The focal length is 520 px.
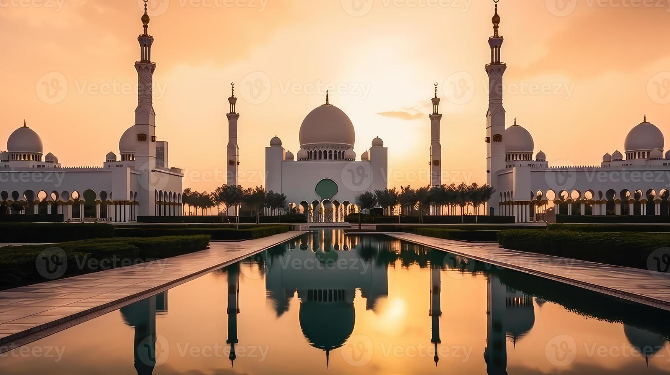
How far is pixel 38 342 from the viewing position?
5816 mm

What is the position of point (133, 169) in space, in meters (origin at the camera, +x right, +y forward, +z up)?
(-19.26, 49.88, 1.74)

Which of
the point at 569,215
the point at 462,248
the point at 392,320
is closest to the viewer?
the point at 392,320

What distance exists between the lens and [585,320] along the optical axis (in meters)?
7.07

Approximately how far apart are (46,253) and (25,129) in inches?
2322

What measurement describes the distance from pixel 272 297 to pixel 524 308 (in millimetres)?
4107

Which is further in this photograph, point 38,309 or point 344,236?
point 344,236

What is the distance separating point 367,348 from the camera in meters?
5.85

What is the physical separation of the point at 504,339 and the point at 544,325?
98 centimetres

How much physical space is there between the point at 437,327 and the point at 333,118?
54.0m

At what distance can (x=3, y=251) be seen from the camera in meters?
11.2

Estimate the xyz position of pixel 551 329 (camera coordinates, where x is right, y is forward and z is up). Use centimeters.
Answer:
(275, 661, -180)

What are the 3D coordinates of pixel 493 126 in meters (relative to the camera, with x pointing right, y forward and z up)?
(14.95, 49.22, 5.74)

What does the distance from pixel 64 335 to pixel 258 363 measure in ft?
8.41

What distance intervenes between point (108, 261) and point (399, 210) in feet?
165

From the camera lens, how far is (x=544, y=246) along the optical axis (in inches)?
633

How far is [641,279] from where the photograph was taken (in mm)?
10133

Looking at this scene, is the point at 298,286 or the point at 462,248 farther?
the point at 462,248

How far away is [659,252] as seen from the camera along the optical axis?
1152 centimetres

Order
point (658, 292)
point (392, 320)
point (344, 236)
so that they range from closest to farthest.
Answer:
1. point (392, 320)
2. point (658, 292)
3. point (344, 236)

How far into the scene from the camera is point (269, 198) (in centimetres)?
5591

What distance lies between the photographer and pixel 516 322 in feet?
23.0

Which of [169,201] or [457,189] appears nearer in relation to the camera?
[457,189]
